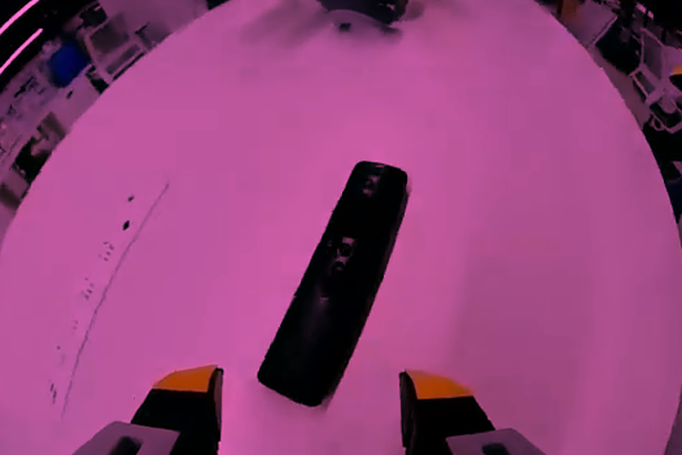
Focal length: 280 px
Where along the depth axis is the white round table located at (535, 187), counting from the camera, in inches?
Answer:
6.4 in
